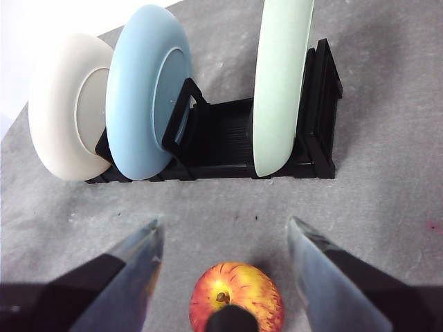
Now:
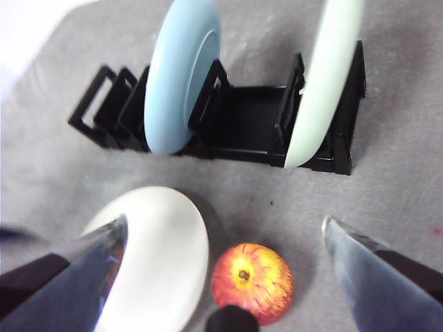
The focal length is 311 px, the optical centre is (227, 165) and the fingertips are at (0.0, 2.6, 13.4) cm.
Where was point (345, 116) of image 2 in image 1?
[316, 114]
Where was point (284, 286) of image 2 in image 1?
[267, 305]
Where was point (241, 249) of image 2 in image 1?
[218, 269]
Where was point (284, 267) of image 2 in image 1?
[268, 284]
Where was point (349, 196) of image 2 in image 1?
[336, 200]
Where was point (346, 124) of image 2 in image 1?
[318, 124]
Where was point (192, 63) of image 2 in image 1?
[153, 81]
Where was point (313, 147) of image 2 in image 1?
[283, 149]
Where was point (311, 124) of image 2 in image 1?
[269, 121]
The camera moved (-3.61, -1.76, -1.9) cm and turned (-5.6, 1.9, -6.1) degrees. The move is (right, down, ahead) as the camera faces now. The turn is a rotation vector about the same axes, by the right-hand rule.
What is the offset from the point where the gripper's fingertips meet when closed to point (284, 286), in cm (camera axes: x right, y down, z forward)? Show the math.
Match in image 1: (267, 305)
Lens distortion: small
With the camera's turn undone = (267, 305) rotated by (5.6, -1.9, 6.1) degrees = (242, 272)
Disparity in x = 242 − 284 = -42 px
Pixels from centre = 242 − 227 = 15 px
Depth = (focal length × move right − pixels from centre × move ahead) ÷ disparity = (311 × (-3.61) − 15 × (-1.9)) ÷ (-42) = (-1122.71 − (-28.5)) ÷ (-42) = -1094.21 ÷ (-42) = 26.1 cm
Right of the camera = (x − centre x) × depth ÷ focal length = (284 − 227) × 26.1 ÷ 311 = 4.8 cm
Down from the camera = (y − centre y) × depth ÷ focal length = (286 − 165) × 26.1 ÷ 311 = 10.2 cm
Offset = (right, down, depth) − fingertips = (4.8, 10.2, 26.1) − (0.0, 2.6, 13.4) = (4.8, 7.6, 12.7) cm
Between the fingers? no
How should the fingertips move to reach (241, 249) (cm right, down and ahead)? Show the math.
Match in image 1: (218, 269)
Lens distortion: small
With the camera's turn undone = (218, 269) rotated by (5.6, -1.9, 6.1) degrees = (199, 234)
Disparity in x = 199 − 241 = -42 px
Pixels from centre = 199 − 227 = -28 px
Depth = (focal length × move right − pixels from centre × move ahead) ÷ disparity = (311 × (-3.61) − (-28) × (-1.9)) ÷ (-42) = (-1122.71 − 53.2) ÷ (-42) = -1175.91 ÷ (-42) = 28.0 cm
Right of the camera = (x − centre x) × depth ÷ focal length = (241 − 227) × 28.0 ÷ 311 = 1.3 cm
Down from the camera = (y − centre y) × depth ÷ focal length = (249 − 165) × 28.0 ÷ 311 = 7.6 cm
Offset = (right, down, depth) − fingertips = (1.3, 7.6, 28.0) − (0.0, 2.6, 13.4) = (1.3, 5.0, 14.6) cm
Between the fingers? no
